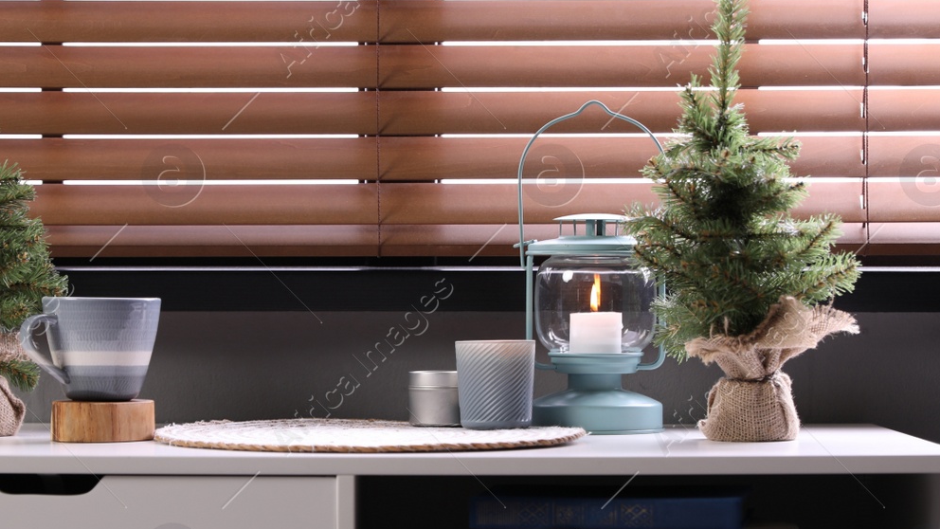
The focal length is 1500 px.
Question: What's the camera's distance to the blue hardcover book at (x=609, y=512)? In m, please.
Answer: 1.17 metres

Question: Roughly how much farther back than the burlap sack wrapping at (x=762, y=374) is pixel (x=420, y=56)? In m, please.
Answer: 0.22 metres

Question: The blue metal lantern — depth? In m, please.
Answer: 1.33 metres

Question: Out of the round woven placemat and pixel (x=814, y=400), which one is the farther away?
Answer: pixel (x=814, y=400)

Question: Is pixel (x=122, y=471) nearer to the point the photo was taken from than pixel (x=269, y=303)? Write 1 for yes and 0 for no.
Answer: 1

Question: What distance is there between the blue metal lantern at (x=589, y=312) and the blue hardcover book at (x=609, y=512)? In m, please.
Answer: 0.22 metres

